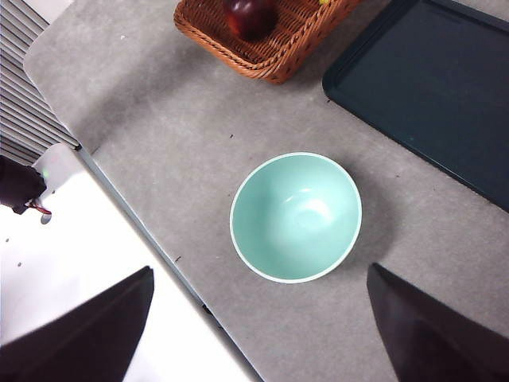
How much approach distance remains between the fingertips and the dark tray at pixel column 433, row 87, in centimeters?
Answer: Looks like 27.5 centimeters.
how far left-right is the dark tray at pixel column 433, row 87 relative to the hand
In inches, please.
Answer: Roughly 6.9 inches to the right.
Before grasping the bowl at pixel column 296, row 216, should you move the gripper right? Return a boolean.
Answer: True
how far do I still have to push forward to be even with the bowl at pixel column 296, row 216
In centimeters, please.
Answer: The bowl at pixel column 296, row 216: 23.2 centimeters.
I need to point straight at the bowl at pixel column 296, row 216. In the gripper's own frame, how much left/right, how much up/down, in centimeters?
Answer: Go 3.6 centimeters to the right and 8.8 centimeters down.
